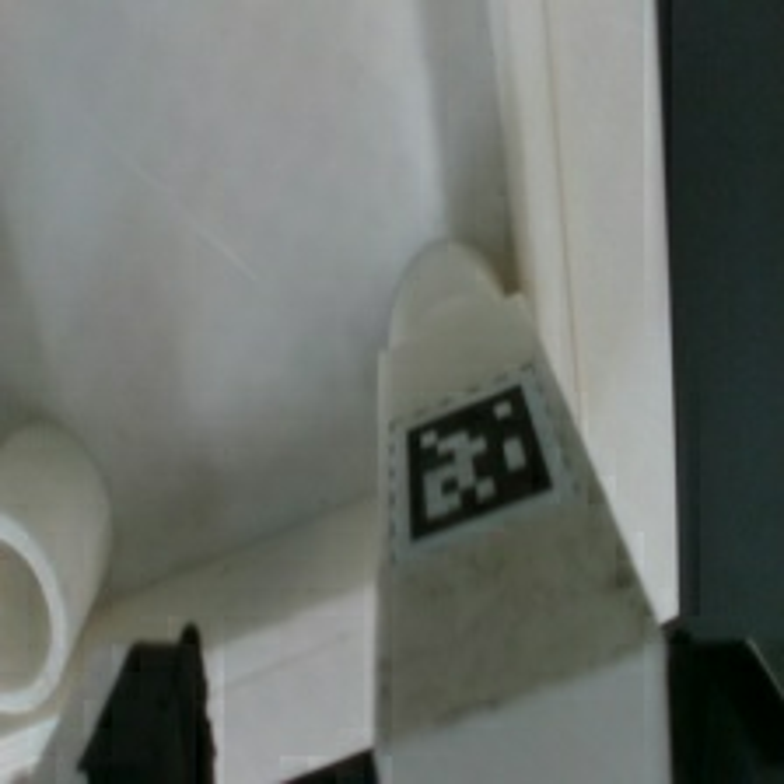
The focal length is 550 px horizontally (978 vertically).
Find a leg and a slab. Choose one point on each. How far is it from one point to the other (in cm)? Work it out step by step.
Leg: pixel (474, 491), depth ≈ 8.3 cm
Slab: pixel (211, 246), depth ≈ 14.2 cm
Difference in the image plane ≈ 6.6 cm
Depth difference = 14.2 - 8.3 = 5.9 cm
Distance = sqrt(difference in the image plane^2 + depth difference^2) = sqrt(6.6^2 + 5.9^2) = 8.9 cm
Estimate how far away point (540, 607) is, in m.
0.067
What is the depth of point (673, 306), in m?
0.151
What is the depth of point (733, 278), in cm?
14.9
